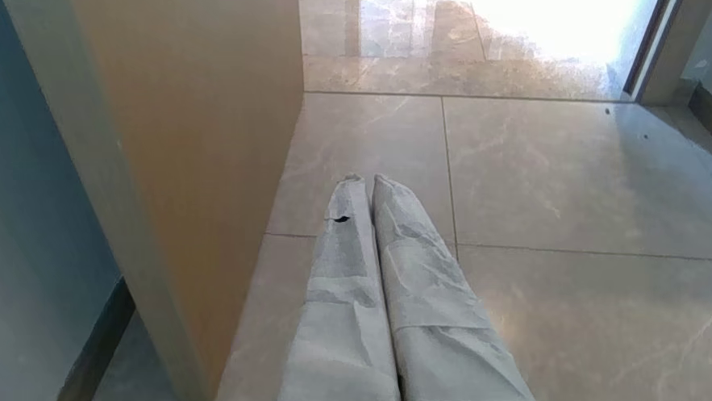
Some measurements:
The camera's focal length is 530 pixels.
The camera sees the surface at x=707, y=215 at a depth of 46 inches.
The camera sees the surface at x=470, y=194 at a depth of 47 inches.
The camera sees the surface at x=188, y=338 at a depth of 26 inches.
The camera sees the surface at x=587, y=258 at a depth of 42 inches.
